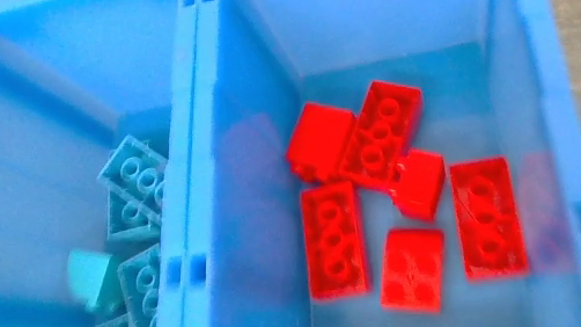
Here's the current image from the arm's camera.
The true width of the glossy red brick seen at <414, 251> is 0.032 metres.
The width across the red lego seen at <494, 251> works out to 0.031 metres.
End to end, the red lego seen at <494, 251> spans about 0.063 metres.
